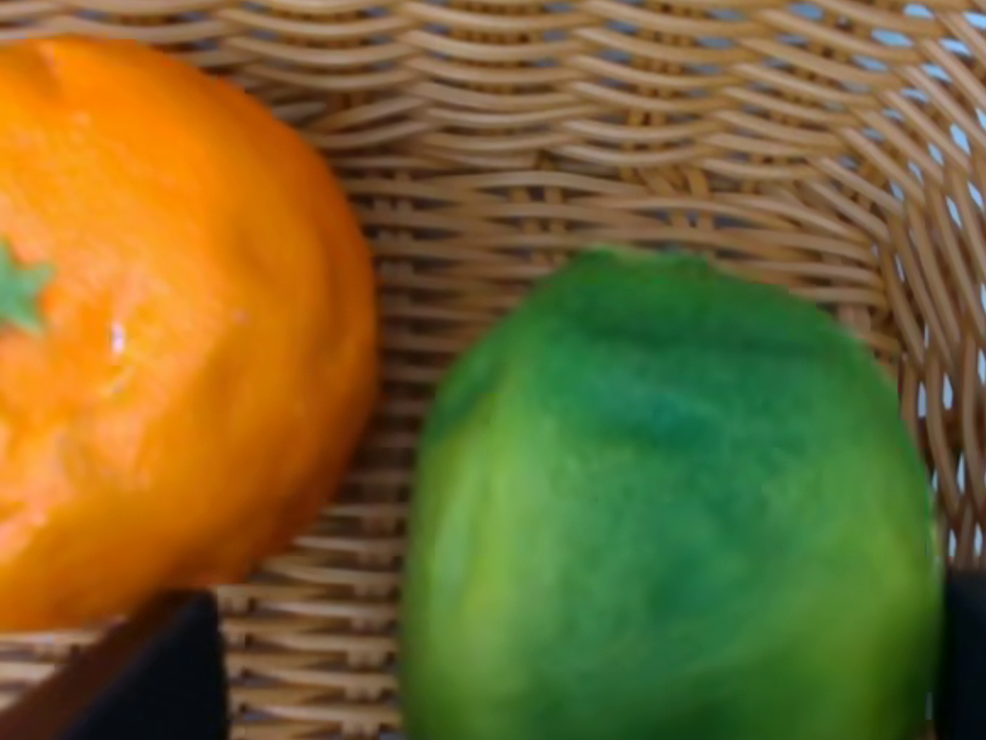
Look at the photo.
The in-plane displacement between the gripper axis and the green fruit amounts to 0.001 metres to the right and 0.010 metres up.
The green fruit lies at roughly 0.105 metres from the camera.
